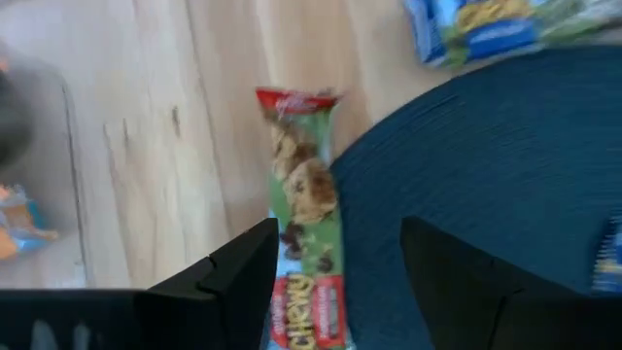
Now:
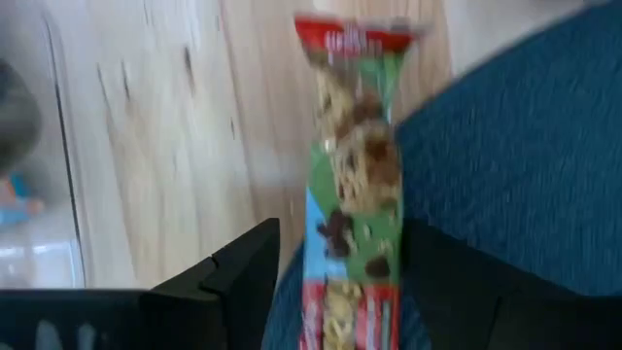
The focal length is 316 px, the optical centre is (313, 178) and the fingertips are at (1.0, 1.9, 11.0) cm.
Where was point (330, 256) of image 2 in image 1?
[289, 258]
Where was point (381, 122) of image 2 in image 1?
[317, 159]
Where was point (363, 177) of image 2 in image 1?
[309, 197]
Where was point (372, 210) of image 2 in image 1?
[317, 221]
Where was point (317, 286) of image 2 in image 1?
[281, 282]
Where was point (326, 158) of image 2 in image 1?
[280, 186]
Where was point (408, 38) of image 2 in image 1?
[333, 100]
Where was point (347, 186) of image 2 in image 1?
[297, 204]
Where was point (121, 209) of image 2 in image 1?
[121, 233]
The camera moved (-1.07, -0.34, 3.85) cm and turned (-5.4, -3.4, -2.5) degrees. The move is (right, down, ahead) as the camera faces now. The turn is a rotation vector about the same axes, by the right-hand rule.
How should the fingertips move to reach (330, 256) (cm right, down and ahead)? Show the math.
Match in image 1: (289, 258)
Lens distortion: small
With the camera's turn undone = (289, 258) rotated by (5.4, 3.4, 2.5) degrees = (305, 226)
Disparity in y = 226 − 256 = -30 px
Pixels from centre = 226 − 178 = 48 px
Depth = (focal length × move down − pixels from centre × move ahead) / disparity = (316 × (-0.34) − 48 × 3.85) / (-30) = (-107.44 − 184.8) / (-30) = -292.24 / (-30) = 9.7 cm
Right of the camera = (x − centre x) × depth / focal length = (330 − 313) × 9.7 / 316 = 0.5 cm
Down from the camera = (y − centre y) × depth / focal length = (256 − 178) × 9.7 / 316 = 2.4 cm
Offset = (right, down, depth) − fingertips = (0.5, 2.4, 9.7) − (1.0, 1.9, 11.0) = (-0.5, 0.5, -1.3) cm
Is that point where the fingertips would close? yes
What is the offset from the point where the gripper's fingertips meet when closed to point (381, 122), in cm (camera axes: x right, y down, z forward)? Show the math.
Match in image 1: (317, 159)
Lens distortion: small
With the camera's turn undone = (317, 159) rotated by (5.4, 3.4, 2.5) degrees = (337, 129)
Disparity in x = 337 − 381 = -44 px
Pixels from centre = 337 − 313 = 24 px
Depth = (focal length × move right − pixels from centre × move ahead) / disparity = (316 × (-1.07) − 24 × 3.85) / (-44) = (-338.12 − 92.4) / (-44) = -430.52 / (-44) = 9.8 cm
Right of the camera = (x − centre x) × depth / focal length = (381 − 313) × 9.8 / 316 = 2.1 cm
Down from the camera = (y − centre y) × depth / focal length = (122 − 178) × 9.8 / 316 = -1.7 cm
Offset = (right, down, depth) − fingertips = (2.1, -1.7, 9.8) − (1.0, 1.9, 11.0) = (1.1, -3.6, -1.2) cm
Is that point where the fingertips would close? no
